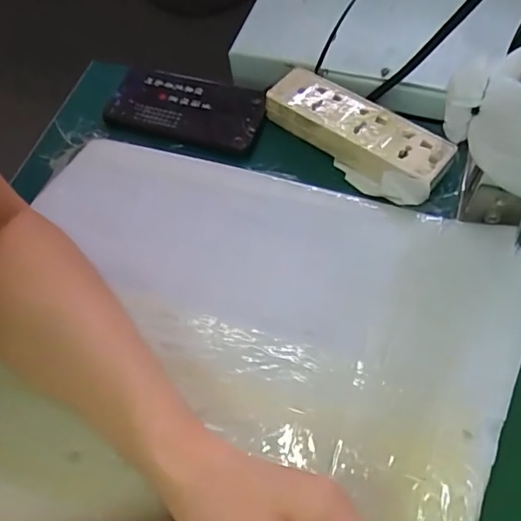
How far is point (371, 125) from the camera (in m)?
0.422
